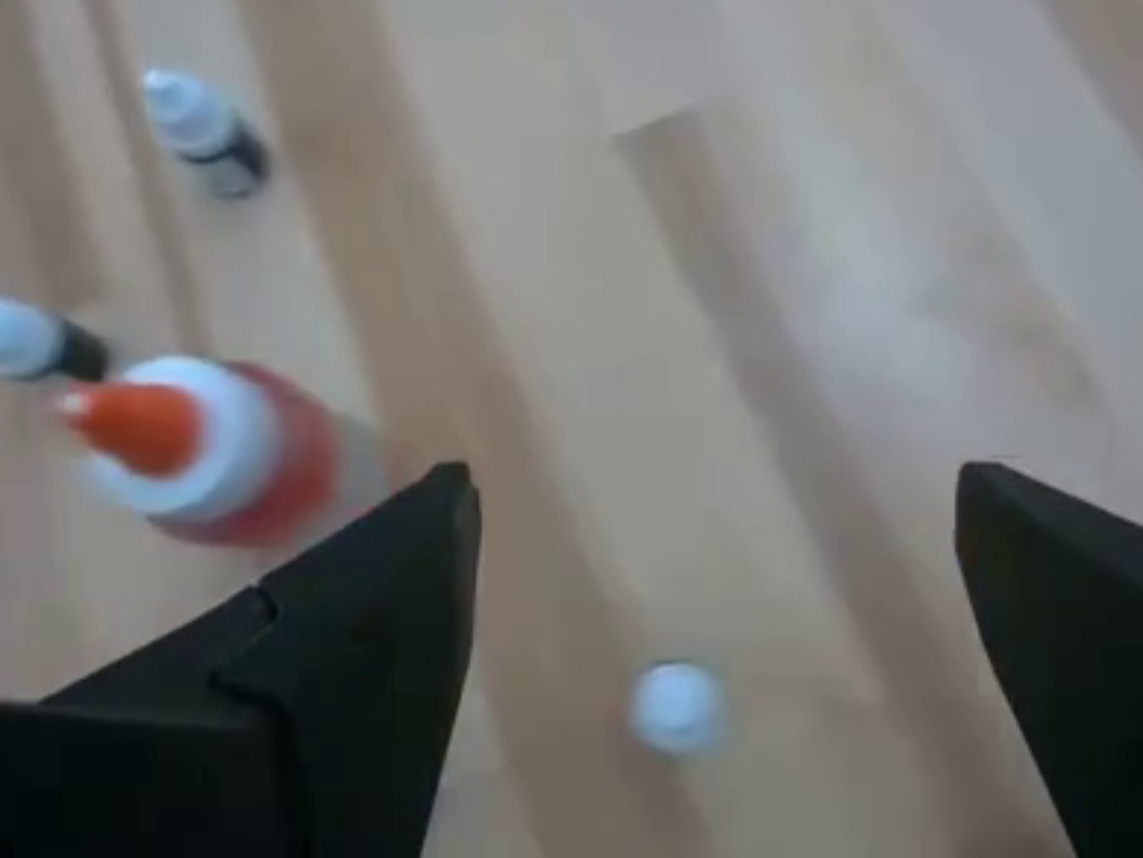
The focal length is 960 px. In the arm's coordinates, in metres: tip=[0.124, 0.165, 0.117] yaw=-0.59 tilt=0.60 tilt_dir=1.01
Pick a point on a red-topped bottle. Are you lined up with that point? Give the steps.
Red-topped bottle: at (204, 448)
Where the gripper would land, going straight down: (681, 536)
Error right in the image ≈ -0.079 m
Error up in the image ≈ 0.011 m
Image right, in the arm's axes = (cos(yaw), sin(yaw)) = (cos(-0.59), sin(-0.59)) = (0.831, -0.556)
Image up, in the arm's axes = (-sin(yaw), cos(yaw)) = (0.556, 0.831)
Move = error right × image right + error up × image up = -0.079 × (0.831, -0.556) + 0.011 × (0.556, 0.831) = (-0.060, 0.053) m
Goal = tip + move = (0.124, 0.165) + (-0.060, 0.053) = (0.064, 0.218) m
Distance to move = √((-0.060)² + 0.053²) = 0.080 m
Lined up (within 0.02 m)? 0.080 ≥ 0.02, so no
